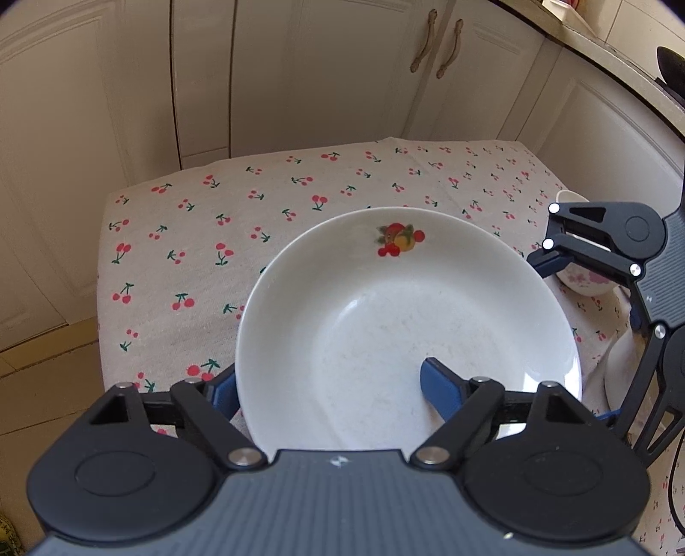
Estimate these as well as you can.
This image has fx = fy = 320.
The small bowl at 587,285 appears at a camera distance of 22 centimetres.
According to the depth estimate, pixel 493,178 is 33 centimetres from the camera.
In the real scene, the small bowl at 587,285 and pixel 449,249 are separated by 15 centimetres, point to point.
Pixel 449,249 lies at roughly 19 centimetres from the camera.
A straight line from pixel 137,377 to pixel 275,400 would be 8 centimetres long.
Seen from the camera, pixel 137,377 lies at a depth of 14 centimetres.
